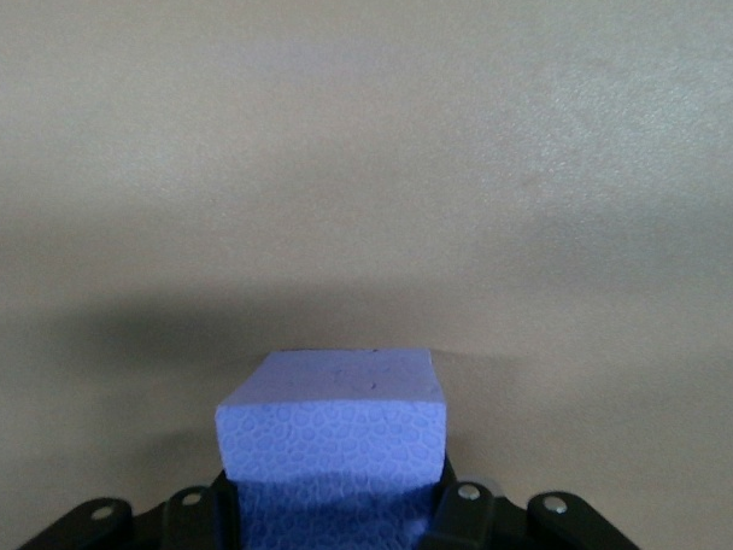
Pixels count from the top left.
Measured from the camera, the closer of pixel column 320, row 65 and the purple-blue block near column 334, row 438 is the purple-blue block near column 334, row 438.
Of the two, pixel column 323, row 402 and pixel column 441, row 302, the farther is pixel column 441, row 302.
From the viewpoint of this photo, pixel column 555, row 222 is 16 centimetres away.
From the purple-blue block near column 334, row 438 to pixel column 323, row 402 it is 1 centimetre.
